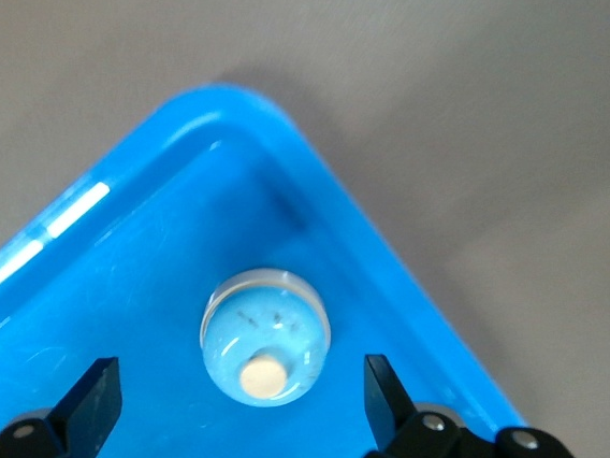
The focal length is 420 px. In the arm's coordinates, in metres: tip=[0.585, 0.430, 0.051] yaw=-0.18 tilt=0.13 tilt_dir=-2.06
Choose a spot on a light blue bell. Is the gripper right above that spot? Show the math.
Light blue bell: at (267, 334)
Going straight down, the gripper lands at: (245, 337)
Gap right in the image ≈ 0.010 m
Gap up in the image ≈ 0.002 m
Image right, in the arm's axes = (cos(yaw), sin(yaw)) = (cos(-0.18), sin(-0.18)) = (0.984, -0.179)
Image up, in the arm's axes = (-sin(yaw), cos(yaw)) = (0.179, 0.984)
Move = gap right × image right + gap up × image up = 0.010 × (0.984, -0.179) + 0.002 × (0.179, 0.984) = (0.010, 0.000) m
Target = tip + move = (0.585, 0.430) + (0.010, 0.000) = (0.595, 0.430) m
Distance to move = √(0.010² + 0.000²) = 0.010 m
Lined up (within 0.02 m)? 0.010 < 0.02, so yes
